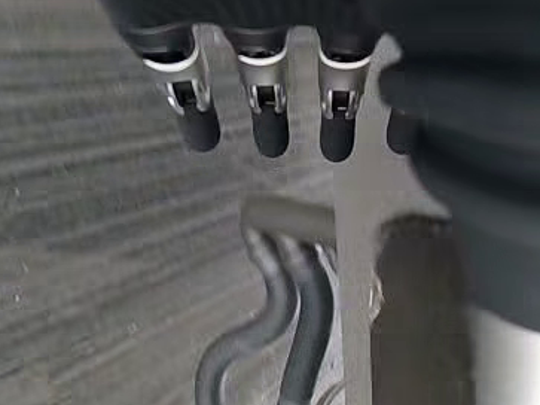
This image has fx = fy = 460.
Q1. What's the distance between the point at (397, 271) and the point at (442, 99), in cm? Round it.
A1. 13

Q2. Say the depth of the point at (442, 99). Use cm. Round it.
A2. 7

Q3. How far into the scene is the point at (397, 271), counting from the camera, in cm? Round it.
A3. 19

Q4. What's the z-distance of the point at (505, 70) from the camera, in cm? Round it.
A4. 6

Q5. Depth check: which is nearer the camera, the point at (36, 305) or the point at (211, 289)?
A5. point at (36, 305)

Q6. Depth to the point at (502, 317), please. Use cm. Round it.
A6. 8

Q7. depth from camera for the point at (133, 218)
Use cm. Round it.
A7. 73

Q8. Checking: how far is the point at (36, 305) from the point at (502, 317), in cm? Round it.
A8. 69

